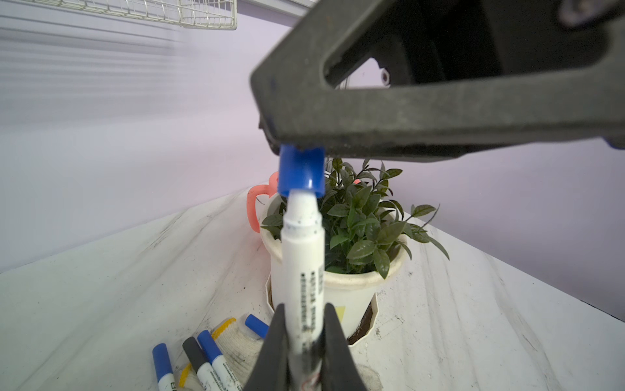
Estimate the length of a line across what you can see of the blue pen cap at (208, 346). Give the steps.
Actual size ~ 3.1 cm
Opposite edges: (201, 332), (215, 357)
Apparent size = sqrt((215 - 201)**2 + (357 - 332)**2) = 29 px
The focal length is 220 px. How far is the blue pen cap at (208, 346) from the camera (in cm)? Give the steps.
Depth = focal length * actual size / apparent size = 220 * 3.1 / 29 = 23.5 cm
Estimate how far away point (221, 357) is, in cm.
23.6
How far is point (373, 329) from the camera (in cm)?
30.2
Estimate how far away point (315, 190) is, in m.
0.061
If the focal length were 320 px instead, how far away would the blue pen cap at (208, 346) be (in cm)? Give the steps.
Depth = focal length * actual size / apparent size = 320 * 3.1 / 29 = 34.2 cm
